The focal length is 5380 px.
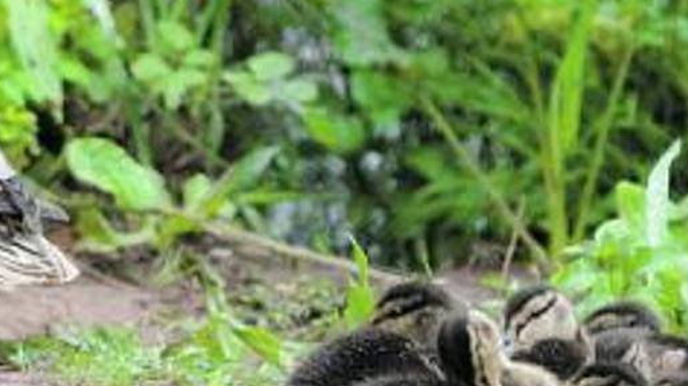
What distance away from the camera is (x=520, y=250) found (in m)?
21.1

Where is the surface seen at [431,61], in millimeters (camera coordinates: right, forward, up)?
(347, 21360, 524)

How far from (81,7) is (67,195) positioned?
0.81 meters

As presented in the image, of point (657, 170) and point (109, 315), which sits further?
point (109, 315)

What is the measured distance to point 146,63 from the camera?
20.1 metres

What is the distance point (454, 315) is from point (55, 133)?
7125 mm

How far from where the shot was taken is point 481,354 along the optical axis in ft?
42.1

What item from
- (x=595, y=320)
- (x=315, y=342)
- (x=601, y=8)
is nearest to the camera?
(x=595, y=320)

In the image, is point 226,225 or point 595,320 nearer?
point 595,320

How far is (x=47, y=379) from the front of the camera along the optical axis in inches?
610

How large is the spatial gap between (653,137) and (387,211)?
1.35m

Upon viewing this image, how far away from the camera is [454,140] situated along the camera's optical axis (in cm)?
2055

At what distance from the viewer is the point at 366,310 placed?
50.5ft

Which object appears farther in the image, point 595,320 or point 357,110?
point 357,110

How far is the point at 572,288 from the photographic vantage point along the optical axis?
16263mm

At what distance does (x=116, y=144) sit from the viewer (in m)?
20.2

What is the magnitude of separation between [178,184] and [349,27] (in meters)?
1.01

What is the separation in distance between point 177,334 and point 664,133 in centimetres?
387

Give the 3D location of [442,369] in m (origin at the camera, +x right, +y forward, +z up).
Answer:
(0.24, 13.14, -0.43)

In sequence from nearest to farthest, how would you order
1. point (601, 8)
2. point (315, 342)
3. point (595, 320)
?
point (595, 320) → point (315, 342) → point (601, 8)

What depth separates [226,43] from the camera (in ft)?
72.3

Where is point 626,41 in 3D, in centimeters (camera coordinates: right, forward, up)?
(108, 2062, 58)

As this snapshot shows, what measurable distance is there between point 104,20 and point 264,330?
3269 millimetres
